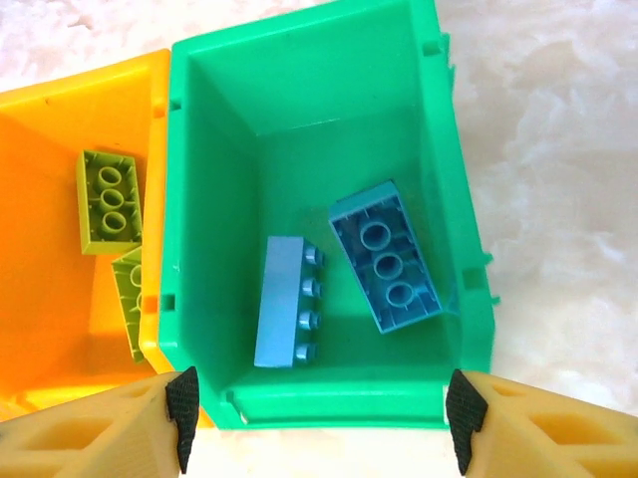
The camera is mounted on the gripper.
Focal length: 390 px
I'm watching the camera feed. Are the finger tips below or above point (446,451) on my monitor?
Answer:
Above.
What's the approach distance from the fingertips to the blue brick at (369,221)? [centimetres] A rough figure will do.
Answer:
About 9 centimetres.
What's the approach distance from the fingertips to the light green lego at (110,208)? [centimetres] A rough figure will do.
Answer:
About 16 centimetres.
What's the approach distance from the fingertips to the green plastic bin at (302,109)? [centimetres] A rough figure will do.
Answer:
About 17 centimetres.
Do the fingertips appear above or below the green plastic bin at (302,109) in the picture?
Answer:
Below.
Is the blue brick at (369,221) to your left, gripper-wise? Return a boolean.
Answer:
False
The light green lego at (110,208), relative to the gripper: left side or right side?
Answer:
Left.
